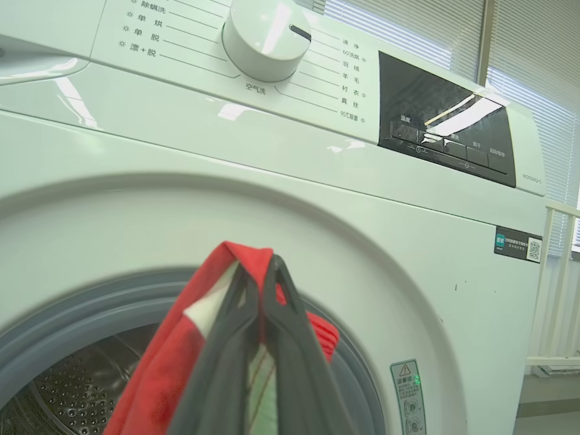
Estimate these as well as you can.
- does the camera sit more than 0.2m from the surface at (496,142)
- Yes.
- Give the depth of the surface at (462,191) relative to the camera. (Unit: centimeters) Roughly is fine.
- 27cm.
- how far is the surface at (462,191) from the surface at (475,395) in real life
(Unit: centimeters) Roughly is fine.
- 16cm.
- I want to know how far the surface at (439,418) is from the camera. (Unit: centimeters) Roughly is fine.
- 26cm.
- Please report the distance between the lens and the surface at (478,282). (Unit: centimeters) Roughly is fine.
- 26cm.
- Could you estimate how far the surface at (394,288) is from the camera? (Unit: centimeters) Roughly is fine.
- 24cm.
